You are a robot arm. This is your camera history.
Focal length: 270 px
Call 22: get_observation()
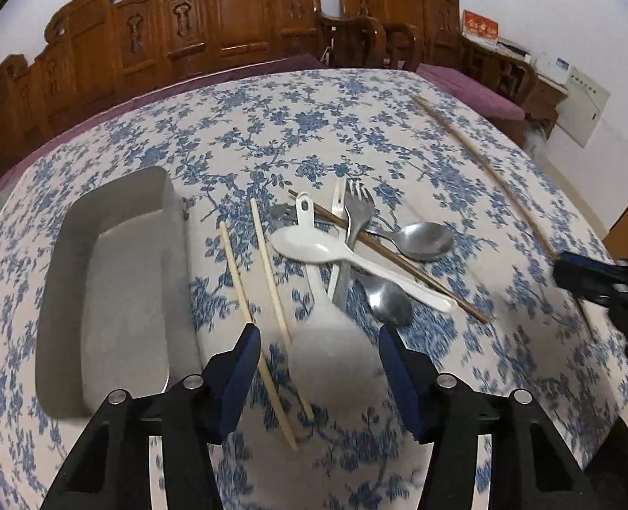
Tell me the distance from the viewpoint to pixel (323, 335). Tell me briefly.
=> Roughly 169 mm from the viewpoint.
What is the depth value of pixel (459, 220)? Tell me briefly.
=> I'd estimate 247 mm.
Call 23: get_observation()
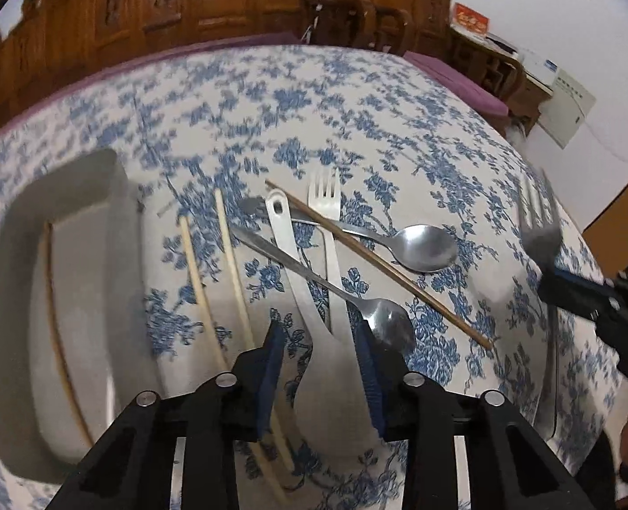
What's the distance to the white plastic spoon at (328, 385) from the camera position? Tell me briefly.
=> About 136 mm.
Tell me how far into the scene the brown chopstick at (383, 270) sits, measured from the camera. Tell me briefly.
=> I'd estimate 183 mm.
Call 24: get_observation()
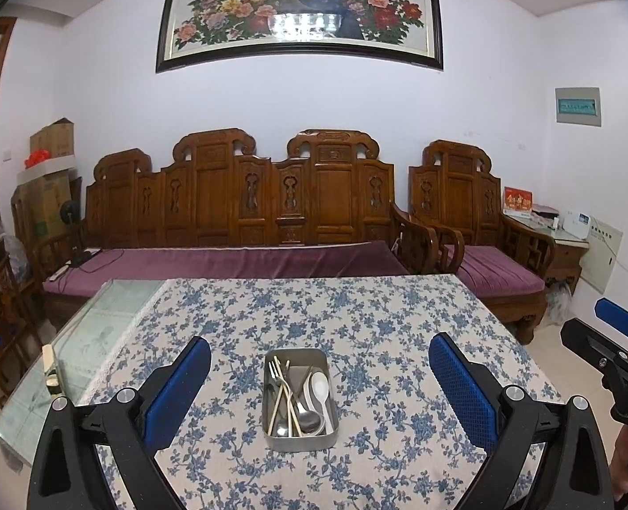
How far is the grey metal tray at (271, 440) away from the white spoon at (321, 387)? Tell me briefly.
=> Roughly 163 mm in a straight line.
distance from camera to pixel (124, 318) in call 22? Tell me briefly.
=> It's roughly 179 mm from the lens.
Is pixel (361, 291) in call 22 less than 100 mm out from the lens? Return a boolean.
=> False
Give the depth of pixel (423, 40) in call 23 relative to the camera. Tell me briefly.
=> I'd say 1004 mm.
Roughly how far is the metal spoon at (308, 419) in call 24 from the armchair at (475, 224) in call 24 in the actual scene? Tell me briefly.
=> It comes to 1625 mm.
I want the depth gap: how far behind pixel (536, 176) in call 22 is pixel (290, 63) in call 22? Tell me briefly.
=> Roughly 583 mm.
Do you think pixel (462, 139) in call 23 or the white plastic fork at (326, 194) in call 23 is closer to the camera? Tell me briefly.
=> The white plastic fork at (326, 194) in call 23, by the look of it.
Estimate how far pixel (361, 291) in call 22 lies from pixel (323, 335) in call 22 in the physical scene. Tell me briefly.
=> Roughly 50 mm in a straight line.
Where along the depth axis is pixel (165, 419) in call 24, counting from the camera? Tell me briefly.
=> Somewhere near 69 mm.
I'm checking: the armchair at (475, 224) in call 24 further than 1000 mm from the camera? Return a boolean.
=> True
